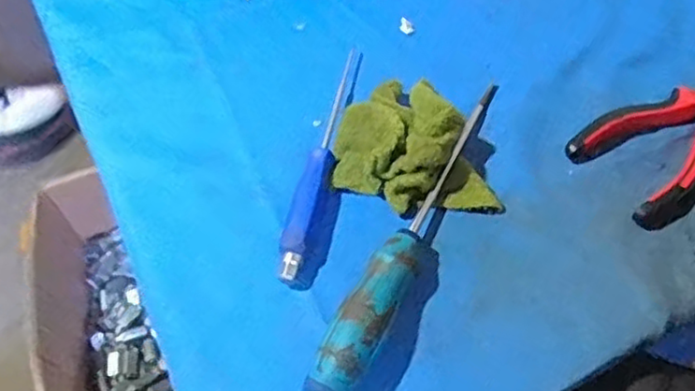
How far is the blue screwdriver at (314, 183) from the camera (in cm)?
44.4
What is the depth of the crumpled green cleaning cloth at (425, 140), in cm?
43.2
